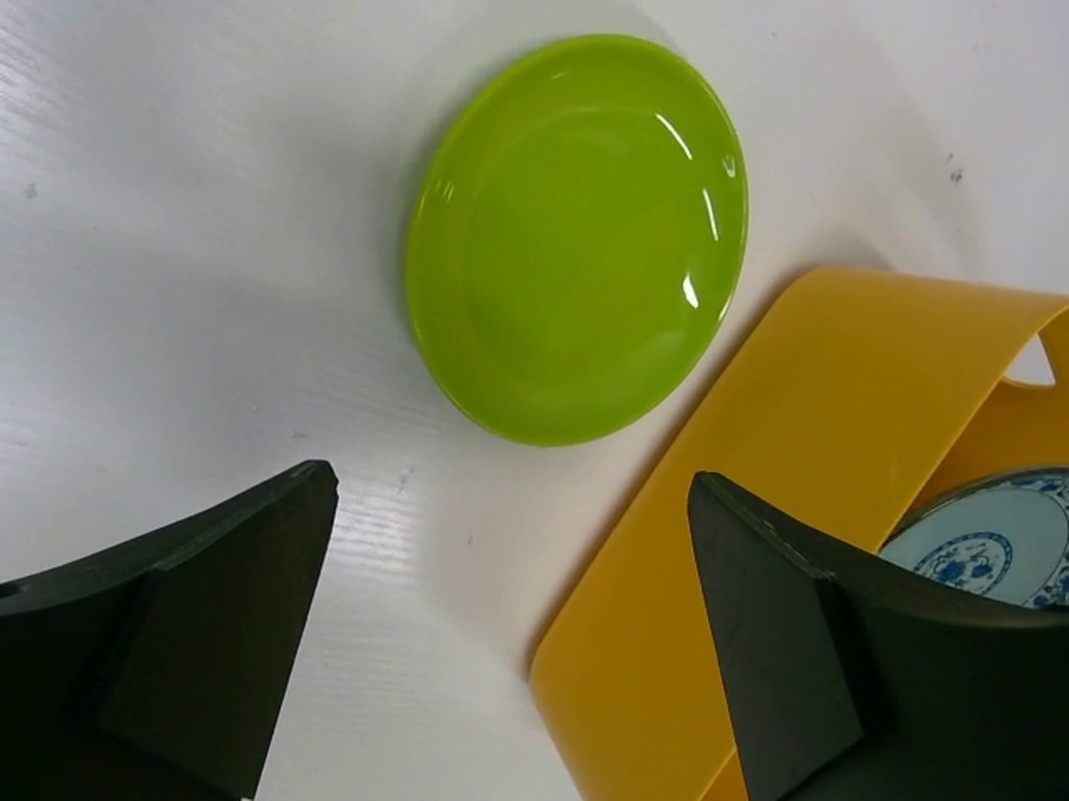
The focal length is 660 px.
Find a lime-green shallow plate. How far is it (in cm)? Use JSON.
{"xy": [577, 234], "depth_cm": 24.6}
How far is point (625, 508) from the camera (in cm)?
33.0
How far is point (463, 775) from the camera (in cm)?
34.9
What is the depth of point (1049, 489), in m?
0.28
